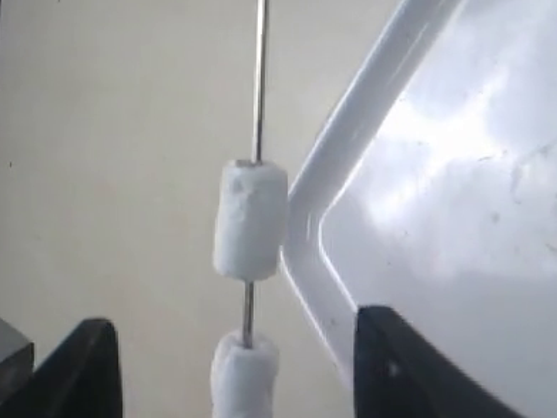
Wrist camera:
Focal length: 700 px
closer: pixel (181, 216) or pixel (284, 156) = Pixel (284, 156).
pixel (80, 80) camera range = 22.2 in.
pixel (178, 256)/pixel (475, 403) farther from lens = Pixel (178, 256).
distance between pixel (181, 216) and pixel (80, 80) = 8.4 in.
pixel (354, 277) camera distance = 11.3 in.
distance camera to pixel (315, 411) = 12.2 in.
